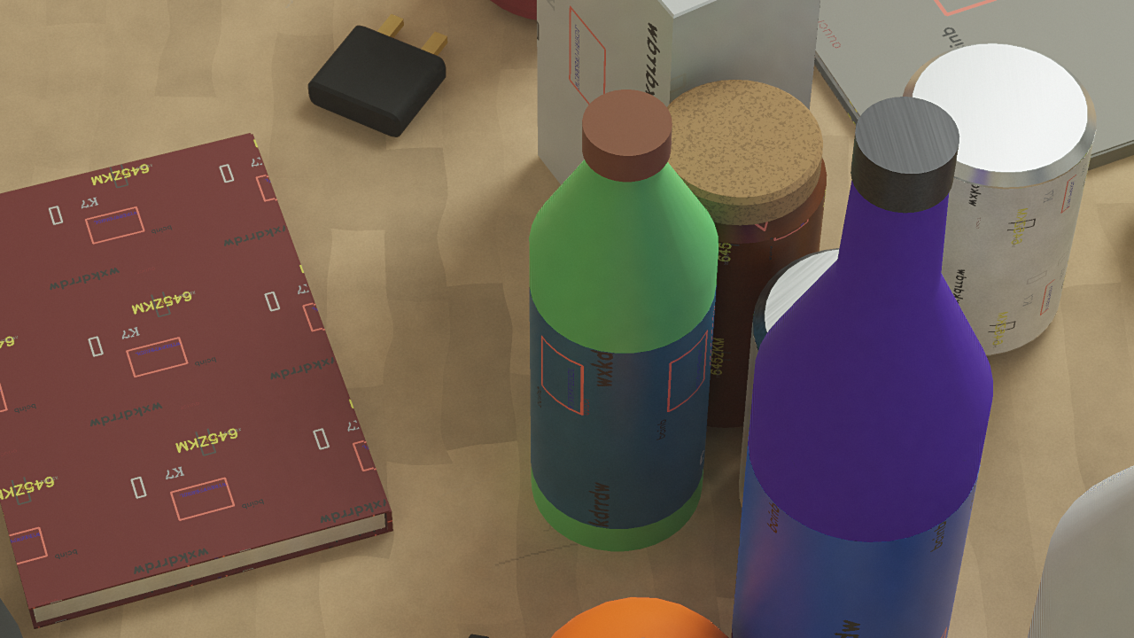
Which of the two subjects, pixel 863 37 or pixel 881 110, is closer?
pixel 881 110

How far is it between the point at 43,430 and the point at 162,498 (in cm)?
5.8

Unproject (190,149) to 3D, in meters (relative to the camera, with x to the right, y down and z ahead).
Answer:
(-0.157, -0.071, 1.231)

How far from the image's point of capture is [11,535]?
1109 millimetres

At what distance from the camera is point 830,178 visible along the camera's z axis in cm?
124.1

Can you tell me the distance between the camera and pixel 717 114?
1.08m

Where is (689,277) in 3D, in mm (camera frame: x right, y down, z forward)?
(42, -14, 1015)

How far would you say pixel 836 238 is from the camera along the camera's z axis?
122.0 centimetres

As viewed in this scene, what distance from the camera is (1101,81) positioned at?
1.26m

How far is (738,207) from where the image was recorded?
1.05 m

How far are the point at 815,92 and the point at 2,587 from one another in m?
0.41

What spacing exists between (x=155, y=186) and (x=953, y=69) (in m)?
0.33

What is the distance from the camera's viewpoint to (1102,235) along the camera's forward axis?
1.22 metres

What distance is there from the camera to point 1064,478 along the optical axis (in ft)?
3.75

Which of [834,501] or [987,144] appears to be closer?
[834,501]

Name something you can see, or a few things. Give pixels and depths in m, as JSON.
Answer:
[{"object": "plug", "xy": [379, 77], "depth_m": 1.256}, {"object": "book", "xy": [166, 385], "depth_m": 1.153}]

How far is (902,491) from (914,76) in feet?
0.84

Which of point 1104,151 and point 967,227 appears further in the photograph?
point 1104,151
